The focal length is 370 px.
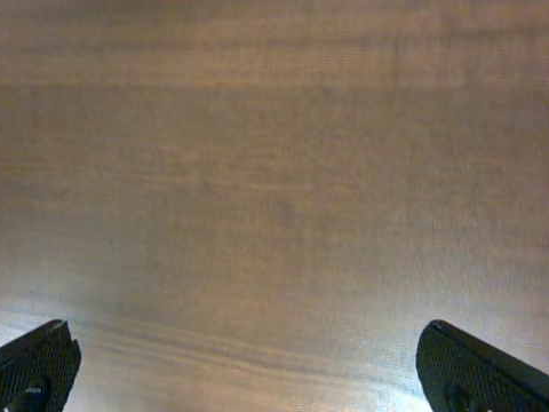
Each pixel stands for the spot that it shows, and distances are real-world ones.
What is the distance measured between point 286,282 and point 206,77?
0.686 ft

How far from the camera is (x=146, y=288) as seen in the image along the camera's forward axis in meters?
0.362

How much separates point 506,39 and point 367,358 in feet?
0.979

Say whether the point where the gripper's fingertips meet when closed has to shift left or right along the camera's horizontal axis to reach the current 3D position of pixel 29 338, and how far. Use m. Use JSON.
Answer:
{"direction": "left", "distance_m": 0.045}

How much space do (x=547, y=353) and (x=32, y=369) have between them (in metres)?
0.381

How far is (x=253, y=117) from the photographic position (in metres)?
0.349

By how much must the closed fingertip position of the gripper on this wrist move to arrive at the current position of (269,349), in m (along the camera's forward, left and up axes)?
(0.254, -0.002, -0.100)

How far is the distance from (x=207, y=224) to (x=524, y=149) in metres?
0.282

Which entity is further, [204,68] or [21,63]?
[21,63]

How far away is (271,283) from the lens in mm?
348

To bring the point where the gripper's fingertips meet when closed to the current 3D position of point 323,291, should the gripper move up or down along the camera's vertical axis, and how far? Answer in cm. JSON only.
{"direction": "down", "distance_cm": 4.3}

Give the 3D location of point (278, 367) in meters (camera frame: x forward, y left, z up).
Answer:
(0.348, -0.003, -0.151)

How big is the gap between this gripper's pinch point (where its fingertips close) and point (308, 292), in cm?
25.6

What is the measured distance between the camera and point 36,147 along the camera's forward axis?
375mm

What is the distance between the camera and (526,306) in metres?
0.324

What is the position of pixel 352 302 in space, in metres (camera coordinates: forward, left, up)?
(0.340, -0.070, -0.087)

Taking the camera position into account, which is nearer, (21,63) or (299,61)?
(299,61)

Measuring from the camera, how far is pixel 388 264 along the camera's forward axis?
13.24 inches

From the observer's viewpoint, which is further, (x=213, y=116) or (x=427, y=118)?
(x=213, y=116)

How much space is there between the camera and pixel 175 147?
357 mm

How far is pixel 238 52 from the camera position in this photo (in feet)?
1.146

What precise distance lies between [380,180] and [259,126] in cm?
12.0

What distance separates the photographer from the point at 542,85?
1.055ft

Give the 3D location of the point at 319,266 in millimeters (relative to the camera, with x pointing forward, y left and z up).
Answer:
(343, -40, -55)

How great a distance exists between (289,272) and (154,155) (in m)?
0.174
